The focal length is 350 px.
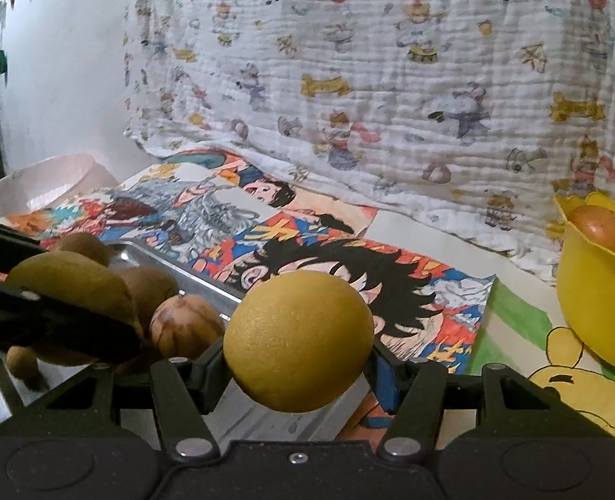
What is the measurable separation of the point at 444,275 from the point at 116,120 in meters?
0.895

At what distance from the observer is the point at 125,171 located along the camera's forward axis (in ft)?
2.884

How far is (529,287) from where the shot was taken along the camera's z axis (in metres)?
0.320

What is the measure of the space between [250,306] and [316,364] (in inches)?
1.22

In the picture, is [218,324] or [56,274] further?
[218,324]

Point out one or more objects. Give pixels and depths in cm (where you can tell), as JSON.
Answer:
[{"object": "lemon", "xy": [298, 341], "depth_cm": 11.0}, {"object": "bowl", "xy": [604, 312]}, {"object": "tray", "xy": [180, 270]}, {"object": "mango", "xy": [67, 283], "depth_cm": 11.9}]

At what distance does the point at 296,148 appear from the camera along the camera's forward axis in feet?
1.603

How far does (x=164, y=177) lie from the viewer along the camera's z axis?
1.616ft

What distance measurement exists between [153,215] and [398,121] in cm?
31.9

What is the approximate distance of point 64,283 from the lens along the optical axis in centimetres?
11.9

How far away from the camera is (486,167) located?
360 millimetres

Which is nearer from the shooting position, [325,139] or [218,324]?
[218,324]

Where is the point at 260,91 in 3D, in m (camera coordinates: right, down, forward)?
(-0.069, -0.236, 0.487)

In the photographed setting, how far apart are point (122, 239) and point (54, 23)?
1.305m

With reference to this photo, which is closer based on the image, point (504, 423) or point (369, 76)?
point (504, 423)

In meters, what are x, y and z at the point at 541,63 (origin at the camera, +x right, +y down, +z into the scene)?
(0.242, -0.193, 0.271)

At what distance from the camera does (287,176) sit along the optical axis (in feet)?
1.642

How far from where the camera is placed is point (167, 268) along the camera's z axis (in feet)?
1.013
